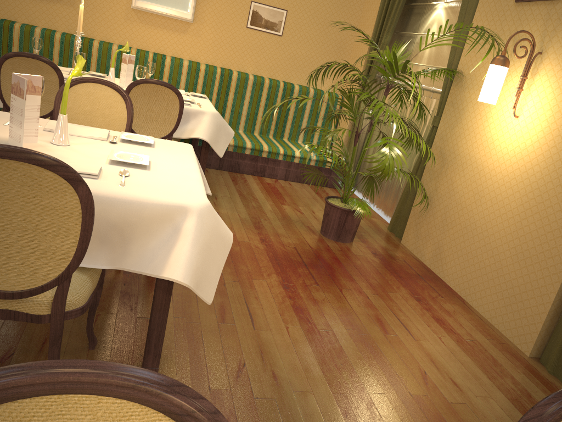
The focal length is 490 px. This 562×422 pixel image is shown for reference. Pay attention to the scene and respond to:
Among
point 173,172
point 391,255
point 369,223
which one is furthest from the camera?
point 369,223

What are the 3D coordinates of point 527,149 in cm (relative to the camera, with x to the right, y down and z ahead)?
(155, -39, 307)

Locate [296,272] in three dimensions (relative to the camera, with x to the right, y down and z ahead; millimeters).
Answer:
(100, 406, 3233)

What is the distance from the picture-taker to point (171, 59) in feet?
17.8

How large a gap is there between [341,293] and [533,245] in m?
1.19

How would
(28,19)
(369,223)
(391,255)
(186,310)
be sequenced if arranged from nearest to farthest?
(186,310)
(391,255)
(369,223)
(28,19)

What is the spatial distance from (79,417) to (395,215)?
418cm

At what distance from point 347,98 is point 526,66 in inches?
50.0

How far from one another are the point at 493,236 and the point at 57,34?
4632 mm

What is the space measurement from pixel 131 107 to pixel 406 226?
255 centimetres

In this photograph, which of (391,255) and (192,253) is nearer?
(192,253)

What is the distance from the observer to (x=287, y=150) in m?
5.45

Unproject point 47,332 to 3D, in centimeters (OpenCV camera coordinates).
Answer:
(-100, 52, 208)

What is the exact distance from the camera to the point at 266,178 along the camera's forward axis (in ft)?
17.9

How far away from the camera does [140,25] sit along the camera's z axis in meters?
5.38

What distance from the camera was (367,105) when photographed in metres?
3.46

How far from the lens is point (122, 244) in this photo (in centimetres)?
170

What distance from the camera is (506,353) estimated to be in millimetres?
2824

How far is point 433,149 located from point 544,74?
114cm

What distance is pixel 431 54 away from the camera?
4706 millimetres

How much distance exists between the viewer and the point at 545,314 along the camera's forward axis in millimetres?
2774

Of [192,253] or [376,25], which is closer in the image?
[192,253]

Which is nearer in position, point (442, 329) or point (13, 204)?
point (13, 204)
